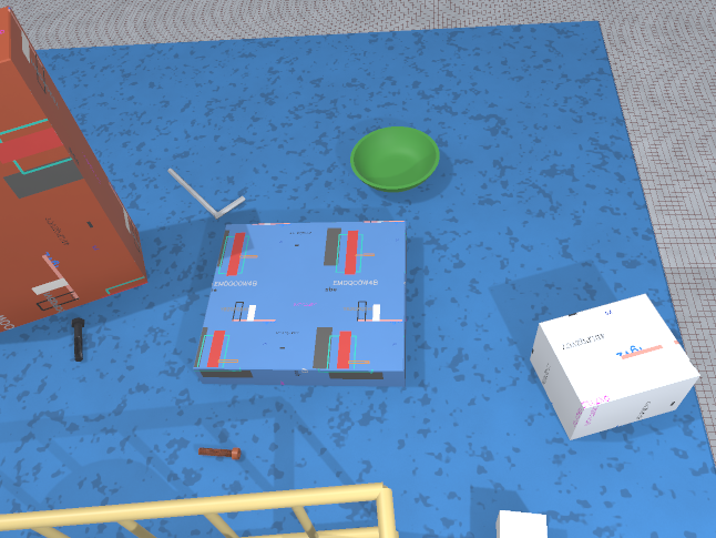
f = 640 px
* **pixel [302, 4] depth value:** 2002 millimetres.
* **distance between pixel [130, 226] and pixel [82, 465]:** 194 millimetres.
* **sensor-to-pixel [613, 318] distance:** 407 millimetres.
* **pixel [569, 161] depth estimate:** 558 millimetres.
* **pixel [130, 226] camera range:** 526 millimetres.
* **pixel [634, 246]/pixel [82, 465] closer to camera:** Pixel [82, 465].
* **pixel [279, 308] depth (from camera):** 464 millimetres.
* **distance from pixel [569, 161] to pixel [634, 246]:** 101 millimetres.
